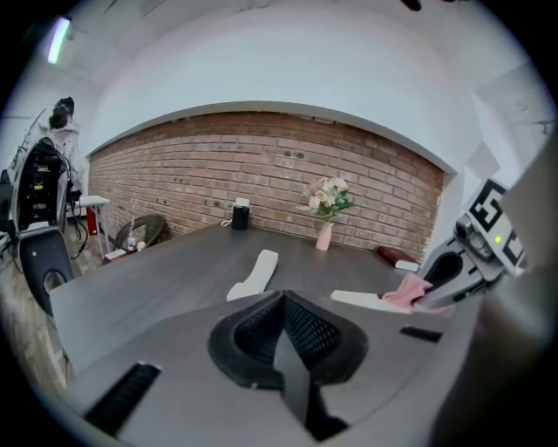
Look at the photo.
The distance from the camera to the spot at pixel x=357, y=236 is 708 mm.
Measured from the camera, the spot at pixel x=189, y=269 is 277 mm away.
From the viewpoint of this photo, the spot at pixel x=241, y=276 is 306 mm away.
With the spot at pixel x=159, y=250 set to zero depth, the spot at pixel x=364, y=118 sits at 160 mm.
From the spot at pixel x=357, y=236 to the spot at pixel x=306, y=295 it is 745 mm.
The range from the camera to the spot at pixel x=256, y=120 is 654 mm.
